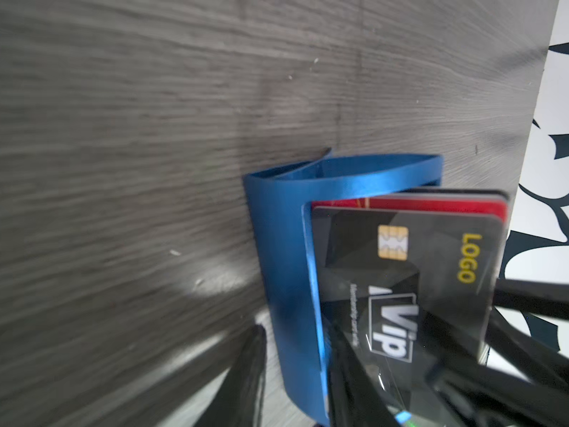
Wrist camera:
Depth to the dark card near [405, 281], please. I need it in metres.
about 0.076 metres

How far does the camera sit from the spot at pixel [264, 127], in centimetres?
about 8.1 centimetres

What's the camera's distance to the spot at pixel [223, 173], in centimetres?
about 7.6 centimetres

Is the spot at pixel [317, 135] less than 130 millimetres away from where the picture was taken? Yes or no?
yes

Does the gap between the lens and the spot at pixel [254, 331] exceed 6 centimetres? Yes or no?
yes

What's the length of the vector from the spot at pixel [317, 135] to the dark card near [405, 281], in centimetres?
about 6.0 centimetres

